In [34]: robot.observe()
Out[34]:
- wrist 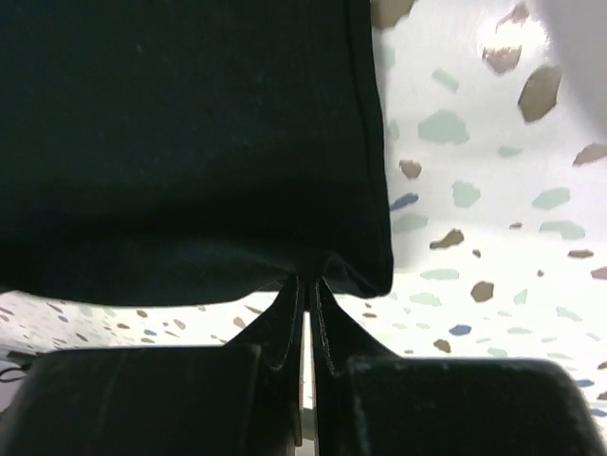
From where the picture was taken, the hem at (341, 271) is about 193 mm away.
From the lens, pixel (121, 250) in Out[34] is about 250 mm away.
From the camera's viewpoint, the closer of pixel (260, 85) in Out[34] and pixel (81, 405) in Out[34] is pixel (81, 405) in Out[34].
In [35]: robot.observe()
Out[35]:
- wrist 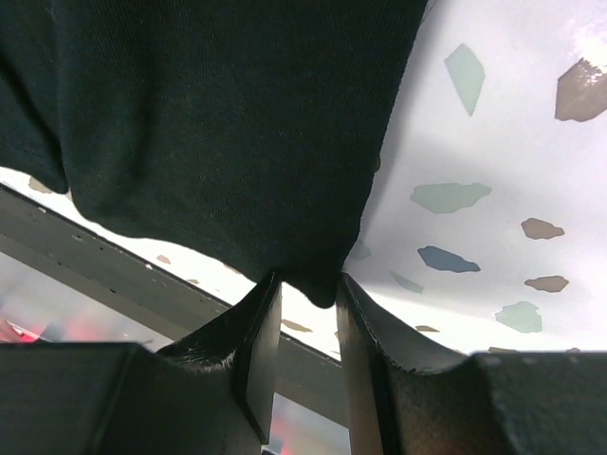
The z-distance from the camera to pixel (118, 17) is 87 mm.
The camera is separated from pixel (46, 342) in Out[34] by 515 mm.
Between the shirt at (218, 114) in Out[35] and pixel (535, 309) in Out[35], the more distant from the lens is pixel (535, 309) in Out[35].
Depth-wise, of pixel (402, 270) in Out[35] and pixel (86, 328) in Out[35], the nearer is pixel (402, 270) in Out[35].
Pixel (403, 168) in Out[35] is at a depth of 100 mm.
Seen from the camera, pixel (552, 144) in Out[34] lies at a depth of 141 mm.
